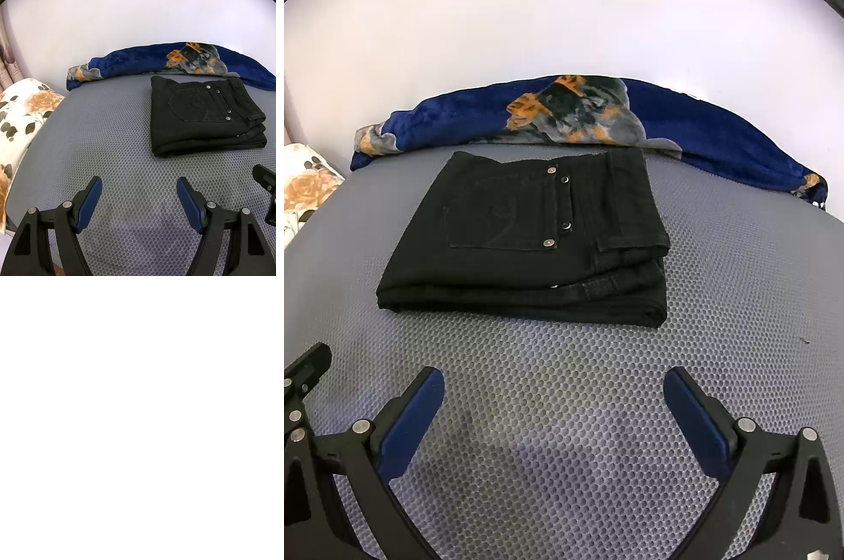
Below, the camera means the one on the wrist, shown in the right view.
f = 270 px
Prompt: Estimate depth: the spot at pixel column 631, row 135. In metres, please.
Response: It's about 0.356m away.

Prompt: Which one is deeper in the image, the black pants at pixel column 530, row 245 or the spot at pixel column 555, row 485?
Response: That's the black pants at pixel column 530, row 245.

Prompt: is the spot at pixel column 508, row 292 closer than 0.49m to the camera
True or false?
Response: True

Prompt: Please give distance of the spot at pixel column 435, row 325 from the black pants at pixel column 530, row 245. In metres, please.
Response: They're about 0.109m apart.

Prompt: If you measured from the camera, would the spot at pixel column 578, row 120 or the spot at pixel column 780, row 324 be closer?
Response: It's the spot at pixel column 780, row 324.

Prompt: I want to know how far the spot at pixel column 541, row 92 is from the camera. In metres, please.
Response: Depth: 0.347m.

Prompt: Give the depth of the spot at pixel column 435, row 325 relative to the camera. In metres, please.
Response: The spot at pixel column 435, row 325 sits about 0.209m away.

